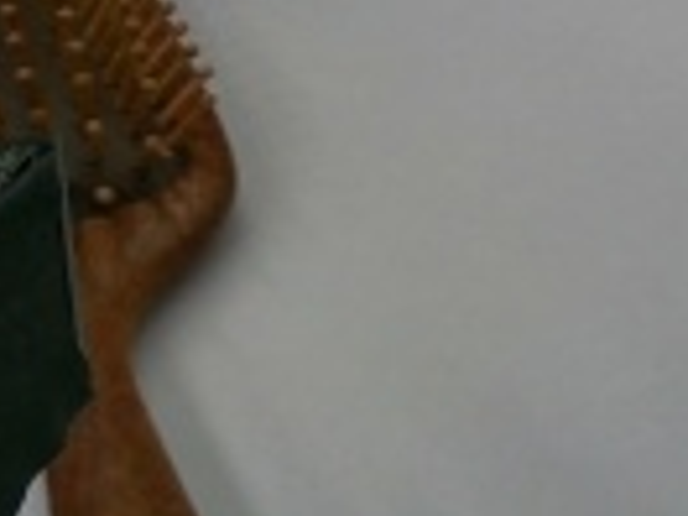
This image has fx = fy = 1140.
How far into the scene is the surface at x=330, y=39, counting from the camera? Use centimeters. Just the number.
27.1
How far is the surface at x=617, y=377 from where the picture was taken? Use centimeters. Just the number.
20.6
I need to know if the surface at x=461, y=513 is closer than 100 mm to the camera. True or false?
False
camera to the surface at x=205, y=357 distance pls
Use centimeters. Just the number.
21.8
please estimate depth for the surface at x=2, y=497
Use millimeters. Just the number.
88
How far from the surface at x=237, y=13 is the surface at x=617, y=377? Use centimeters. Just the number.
13.5
